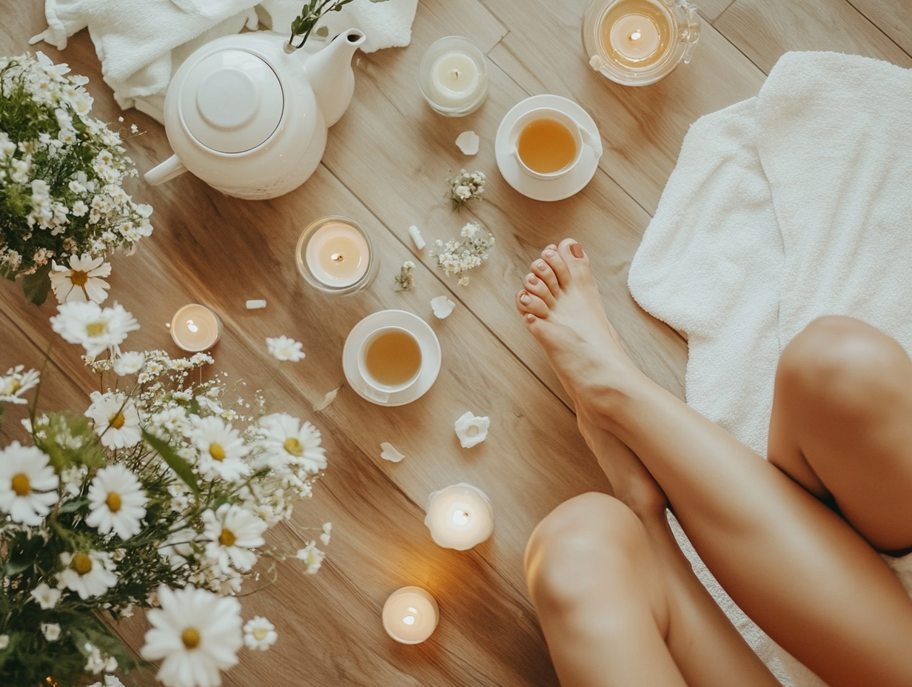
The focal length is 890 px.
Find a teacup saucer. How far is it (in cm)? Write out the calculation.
Pixel: (542, 184)
Edge pixels: (527, 98), (560, 200)
Apparent size = √((560 − 527)² + (200 − 98)²) = 107 px
Actual size ≈ 12.1 cm
Depth = focal length × actual size ÷ apparent size = 890 × 12.1 ÷ 107 = 100.6 cm
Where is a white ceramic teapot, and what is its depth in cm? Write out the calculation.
Pixel: (255, 111)
Edge pixels: (145, 175), (362, 42)
Apparent size = √((362 − 145)² + (175 − 42)²) = 255 px
Actual size ≈ 24.7 cm
Depth = focal length × actual size ÷ apparent size = 890 × 24.7 ÷ 255 = 86.2 cm
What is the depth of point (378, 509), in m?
1.002
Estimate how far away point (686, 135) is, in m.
1.019
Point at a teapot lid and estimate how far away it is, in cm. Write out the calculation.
Pixel: (232, 101)
Edge pixels: (184, 121), (278, 81)
Apparent size = √((278 − 184)² + (121 − 81)²) = 102 px
Actual size ≈ 9.7 cm
Depth = focal length × actual size ÷ apparent size = 890 × 9.7 ÷ 102 = 84.6 cm
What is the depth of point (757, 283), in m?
1.009
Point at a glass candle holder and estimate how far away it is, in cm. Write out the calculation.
Pixel: (337, 255)
Edge pixels: (302, 232), (372, 280)
Apparent size = √((372 − 302)² + (280 − 232)²) = 85 px
Actual size ≈ 9.4 cm
Depth = focal length × actual size ÷ apparent size = 890 × 9.4 ÷ 85 = 98.4 cm
